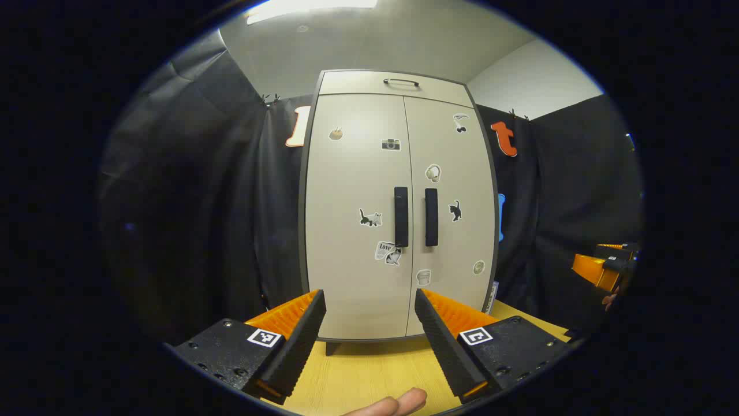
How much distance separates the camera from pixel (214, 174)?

roughly 19.4in

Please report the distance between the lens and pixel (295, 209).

roughly 31.9in

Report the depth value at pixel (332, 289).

roughly 16.1in

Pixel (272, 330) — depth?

roughly 2.9in

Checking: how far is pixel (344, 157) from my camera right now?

roughly 16.5in

